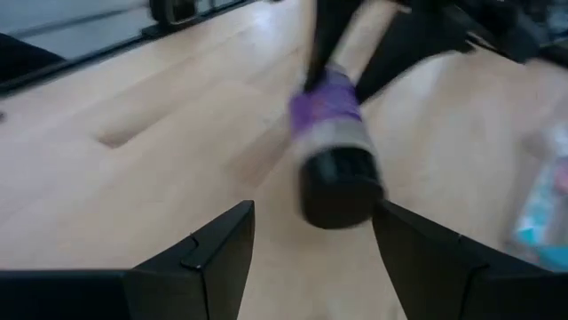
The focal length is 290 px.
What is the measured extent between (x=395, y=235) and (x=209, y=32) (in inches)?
12.49

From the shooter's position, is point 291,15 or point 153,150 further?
point 291,15

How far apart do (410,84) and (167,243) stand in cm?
30.9

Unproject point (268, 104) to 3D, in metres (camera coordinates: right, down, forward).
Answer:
(-0.015, -0.051, 0.254)

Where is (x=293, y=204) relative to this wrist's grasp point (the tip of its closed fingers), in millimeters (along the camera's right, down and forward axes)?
(-5, 10, 77)

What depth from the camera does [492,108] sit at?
13.10 inches

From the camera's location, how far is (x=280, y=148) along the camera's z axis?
22.0 cm

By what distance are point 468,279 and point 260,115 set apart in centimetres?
20.4

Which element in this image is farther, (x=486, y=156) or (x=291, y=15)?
(x=291, y=15)

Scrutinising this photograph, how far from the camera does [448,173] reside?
0.237 m

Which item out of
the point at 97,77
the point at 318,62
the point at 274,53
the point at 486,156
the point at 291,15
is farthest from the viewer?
the point at 291,15

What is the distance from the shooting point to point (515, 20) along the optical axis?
0.521 ft

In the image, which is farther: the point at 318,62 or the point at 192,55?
the point at 192,55

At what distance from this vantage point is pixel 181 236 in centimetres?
15.7

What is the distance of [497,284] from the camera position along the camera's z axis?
0.167 feet

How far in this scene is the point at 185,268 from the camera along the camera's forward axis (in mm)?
58

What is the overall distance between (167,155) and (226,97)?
8.1cm

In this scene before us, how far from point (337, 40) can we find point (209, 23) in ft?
0.772

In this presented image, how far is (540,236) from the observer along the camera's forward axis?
19.6 centimetres

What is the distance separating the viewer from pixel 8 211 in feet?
0.488

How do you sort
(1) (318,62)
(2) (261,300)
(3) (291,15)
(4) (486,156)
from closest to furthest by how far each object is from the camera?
(2) (261,300) < (1) (318,62) < (4) (486,156) < (3) (291,15)

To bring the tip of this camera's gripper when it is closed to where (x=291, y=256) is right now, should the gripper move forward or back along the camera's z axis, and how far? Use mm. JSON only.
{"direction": "forward", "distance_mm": 52}

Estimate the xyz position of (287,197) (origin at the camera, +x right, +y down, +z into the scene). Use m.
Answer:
(0.001, 0.024, 0.189)

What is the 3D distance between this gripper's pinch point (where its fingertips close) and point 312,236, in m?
0.069

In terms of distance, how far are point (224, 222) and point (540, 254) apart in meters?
0.216

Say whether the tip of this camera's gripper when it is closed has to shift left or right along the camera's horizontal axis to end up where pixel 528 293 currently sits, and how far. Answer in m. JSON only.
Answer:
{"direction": "right", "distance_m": 0.028}

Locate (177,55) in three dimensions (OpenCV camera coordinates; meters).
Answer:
(-0.106, -0.105, 0.281)
